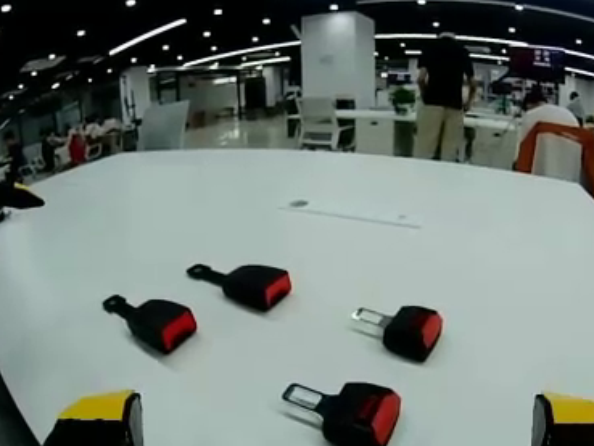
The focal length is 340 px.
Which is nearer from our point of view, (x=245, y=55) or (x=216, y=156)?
(x=216, y=156)

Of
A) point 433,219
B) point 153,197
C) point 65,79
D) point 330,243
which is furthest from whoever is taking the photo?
point 65,79

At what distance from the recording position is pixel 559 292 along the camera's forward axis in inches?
13.90

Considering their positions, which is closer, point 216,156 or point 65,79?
point 216,156

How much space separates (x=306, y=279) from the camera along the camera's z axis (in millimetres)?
433

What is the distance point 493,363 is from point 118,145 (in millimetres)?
5809

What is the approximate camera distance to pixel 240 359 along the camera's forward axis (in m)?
0.30

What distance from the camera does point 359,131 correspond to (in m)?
3.13

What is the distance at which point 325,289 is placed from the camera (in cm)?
41.1

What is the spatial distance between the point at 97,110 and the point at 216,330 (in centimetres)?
781.9

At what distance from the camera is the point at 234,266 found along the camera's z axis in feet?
1.57

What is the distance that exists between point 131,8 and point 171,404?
19.908 ft

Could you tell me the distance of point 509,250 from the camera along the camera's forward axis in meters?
0.47

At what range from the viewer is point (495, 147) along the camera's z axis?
267.3 centimetres

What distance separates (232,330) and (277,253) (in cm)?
18.3

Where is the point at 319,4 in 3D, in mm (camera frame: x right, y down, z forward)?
(300, -3681, 4865)

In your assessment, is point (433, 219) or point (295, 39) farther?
point (295, 39)

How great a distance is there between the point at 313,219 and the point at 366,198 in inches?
6.54

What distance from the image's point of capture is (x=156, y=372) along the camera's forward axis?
283 mm

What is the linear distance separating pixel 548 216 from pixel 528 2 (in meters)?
5.15

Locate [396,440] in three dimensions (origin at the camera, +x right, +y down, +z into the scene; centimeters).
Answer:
(7.1, 15.8, 20.4)

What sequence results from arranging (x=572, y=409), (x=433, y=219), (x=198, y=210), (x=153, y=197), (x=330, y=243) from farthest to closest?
(x=153, y=197) → (x=198, y=210) → (x=433, y=219) → (x=330, y=243) → (x=572, y=409)

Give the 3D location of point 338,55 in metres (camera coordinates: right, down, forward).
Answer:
(0.622, -2.700, 4.992)
